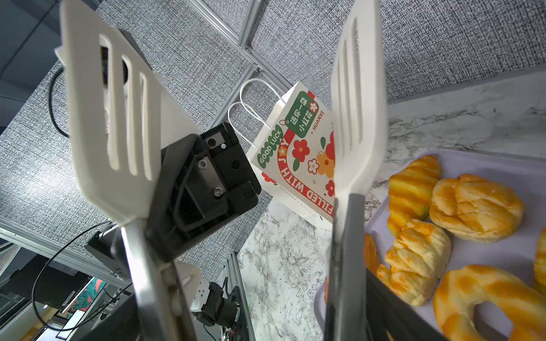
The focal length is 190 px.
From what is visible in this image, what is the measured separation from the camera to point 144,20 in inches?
29.20

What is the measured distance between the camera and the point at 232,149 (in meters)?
0.154

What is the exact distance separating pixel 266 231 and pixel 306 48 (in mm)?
629

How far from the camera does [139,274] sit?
6.7 cm

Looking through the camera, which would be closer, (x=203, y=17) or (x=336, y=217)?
(x=336, y=217)

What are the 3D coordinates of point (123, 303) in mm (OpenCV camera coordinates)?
(-51, 47, 69)

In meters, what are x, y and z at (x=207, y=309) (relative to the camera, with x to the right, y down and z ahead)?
(-0.154, 0.369, 0.517)

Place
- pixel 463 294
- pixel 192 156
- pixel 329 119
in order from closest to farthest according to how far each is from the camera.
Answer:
pixel 192 156, pixel 463 294, pixel 329 119

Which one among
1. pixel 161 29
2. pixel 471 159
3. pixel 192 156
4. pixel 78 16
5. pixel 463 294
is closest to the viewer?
pixel 78 16

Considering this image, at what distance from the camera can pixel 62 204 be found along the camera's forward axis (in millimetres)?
723

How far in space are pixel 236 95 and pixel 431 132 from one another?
68.3cm

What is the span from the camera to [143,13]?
2.425 ft

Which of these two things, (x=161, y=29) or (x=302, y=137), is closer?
(x=302, y=137)

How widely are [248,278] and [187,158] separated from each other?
2.195 feet

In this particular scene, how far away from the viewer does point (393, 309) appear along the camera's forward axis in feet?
0.207

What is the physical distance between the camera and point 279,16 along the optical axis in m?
0.595

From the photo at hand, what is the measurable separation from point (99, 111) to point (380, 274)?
36.1cm

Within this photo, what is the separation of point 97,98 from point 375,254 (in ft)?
1.353

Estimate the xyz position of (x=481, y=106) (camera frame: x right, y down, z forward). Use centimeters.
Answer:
(39.0, -9.7, 34.3)

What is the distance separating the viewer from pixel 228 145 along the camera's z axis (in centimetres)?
15.8

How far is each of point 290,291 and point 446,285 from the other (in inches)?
13.15

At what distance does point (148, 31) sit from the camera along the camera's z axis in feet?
2.459

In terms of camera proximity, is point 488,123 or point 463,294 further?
point 488,123
